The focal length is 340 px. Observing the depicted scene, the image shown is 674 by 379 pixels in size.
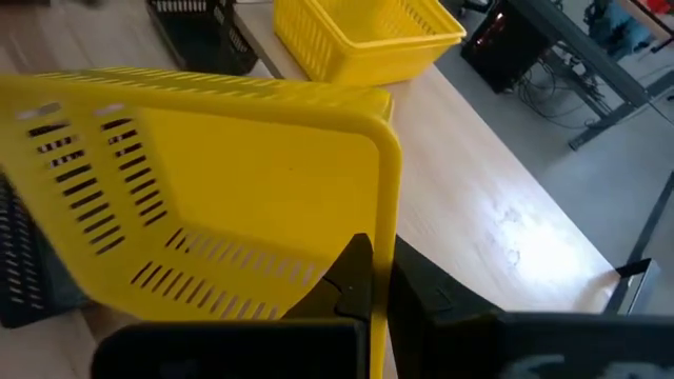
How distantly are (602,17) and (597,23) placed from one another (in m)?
0.053

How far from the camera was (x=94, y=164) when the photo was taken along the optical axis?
154 mm

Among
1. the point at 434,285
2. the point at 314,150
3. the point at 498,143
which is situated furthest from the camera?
the point at 498,143

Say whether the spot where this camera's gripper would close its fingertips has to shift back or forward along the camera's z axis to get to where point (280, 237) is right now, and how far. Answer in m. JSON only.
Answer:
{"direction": "forward", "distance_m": 0.073}

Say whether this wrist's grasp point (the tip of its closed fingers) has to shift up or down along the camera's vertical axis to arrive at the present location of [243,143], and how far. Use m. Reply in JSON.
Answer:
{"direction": "up", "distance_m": 0.041}

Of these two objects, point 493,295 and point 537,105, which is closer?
point 493,295

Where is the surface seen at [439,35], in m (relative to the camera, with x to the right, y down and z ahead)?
(0.083, -0.136, 0.298)

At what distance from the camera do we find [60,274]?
0.901 feet

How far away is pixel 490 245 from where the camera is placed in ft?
0.905

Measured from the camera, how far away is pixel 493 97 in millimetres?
2633

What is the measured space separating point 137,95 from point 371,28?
32.3 cm

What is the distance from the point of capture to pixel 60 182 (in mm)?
142

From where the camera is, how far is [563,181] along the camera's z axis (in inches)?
93.08

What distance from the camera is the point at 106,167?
15.9 centimetres

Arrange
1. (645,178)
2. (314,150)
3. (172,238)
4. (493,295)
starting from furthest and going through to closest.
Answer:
(645,178) → (493,295) → (172,238) → (314,150)

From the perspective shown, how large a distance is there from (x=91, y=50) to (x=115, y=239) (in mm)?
358

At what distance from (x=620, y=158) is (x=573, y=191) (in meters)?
1.004

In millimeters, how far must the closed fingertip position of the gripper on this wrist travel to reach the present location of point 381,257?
24

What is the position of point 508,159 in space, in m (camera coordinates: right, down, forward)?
(0.169, -0.033, 0.353)

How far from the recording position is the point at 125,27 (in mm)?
443

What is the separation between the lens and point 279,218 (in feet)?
0.579

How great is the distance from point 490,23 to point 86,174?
3.074 metres

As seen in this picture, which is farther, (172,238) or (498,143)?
(498,143)

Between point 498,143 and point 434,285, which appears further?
point 498,143

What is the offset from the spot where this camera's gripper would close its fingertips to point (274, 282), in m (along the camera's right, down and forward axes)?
(-0.045, 0.027, 0.060)

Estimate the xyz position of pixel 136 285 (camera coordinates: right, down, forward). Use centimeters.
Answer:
(-10.1, 4.6, 16.5)

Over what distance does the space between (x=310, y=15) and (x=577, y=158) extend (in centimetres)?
298.6
